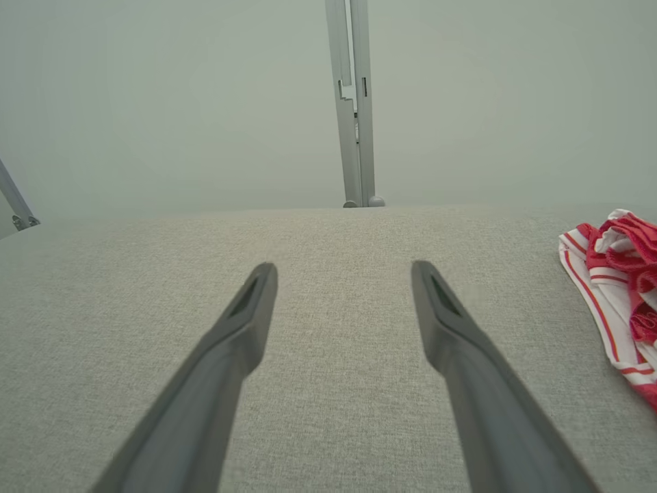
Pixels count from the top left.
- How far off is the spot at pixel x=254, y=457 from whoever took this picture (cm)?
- 20.4 centimeters
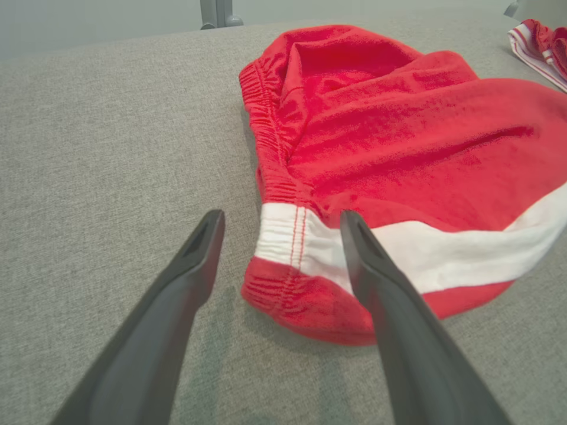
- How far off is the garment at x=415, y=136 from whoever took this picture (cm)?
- 17.1 centimeters
